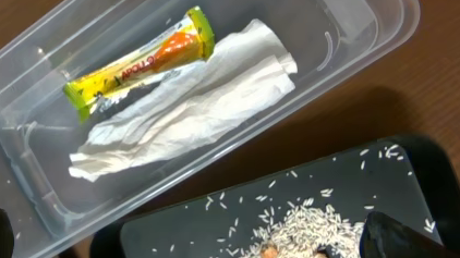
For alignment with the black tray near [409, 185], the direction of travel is right.
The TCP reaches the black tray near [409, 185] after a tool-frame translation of 17.3 cm right, 9.1 cm down and 15.0 cm forward.
